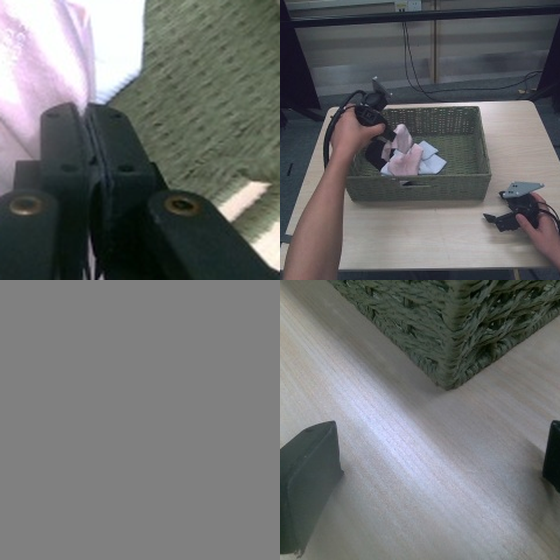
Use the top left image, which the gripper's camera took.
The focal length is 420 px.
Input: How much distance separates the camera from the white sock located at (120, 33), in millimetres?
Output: 287 millimetres
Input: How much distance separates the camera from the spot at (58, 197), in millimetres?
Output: 80 millimetres
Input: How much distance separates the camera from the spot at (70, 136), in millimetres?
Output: 94 millimetres
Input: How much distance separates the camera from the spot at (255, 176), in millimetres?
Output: 242 millimetres
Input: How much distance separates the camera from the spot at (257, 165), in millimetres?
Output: 248 millimetres
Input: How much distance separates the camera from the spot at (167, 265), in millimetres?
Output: 68 millimetres
